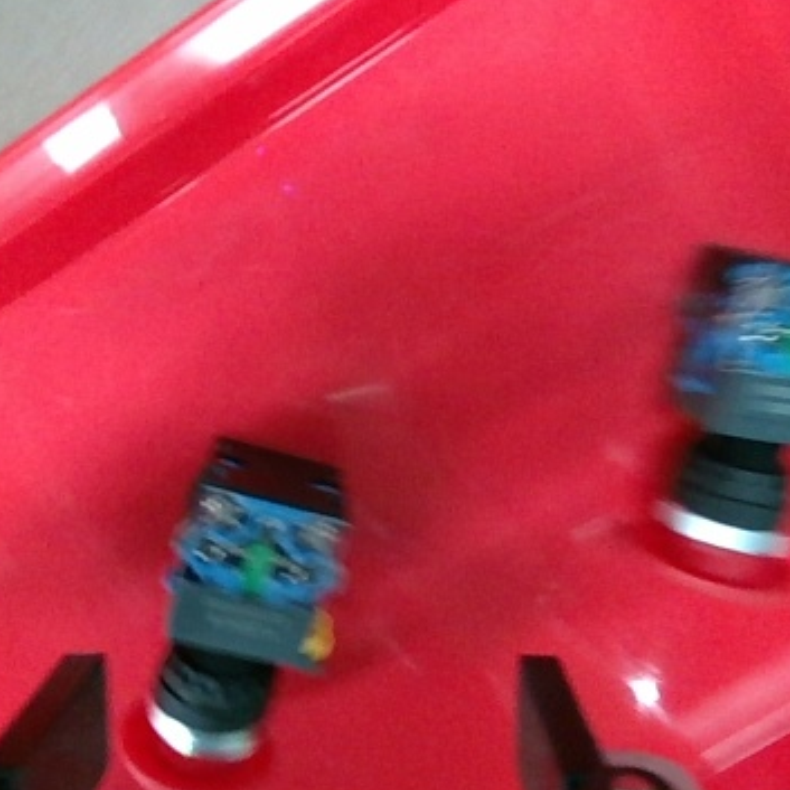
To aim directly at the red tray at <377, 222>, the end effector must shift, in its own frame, up.
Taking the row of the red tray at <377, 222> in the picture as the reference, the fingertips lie below it.
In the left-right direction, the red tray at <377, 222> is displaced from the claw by 1.2 centimetres right.
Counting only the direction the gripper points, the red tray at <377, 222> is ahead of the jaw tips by 4.1 centimetres.
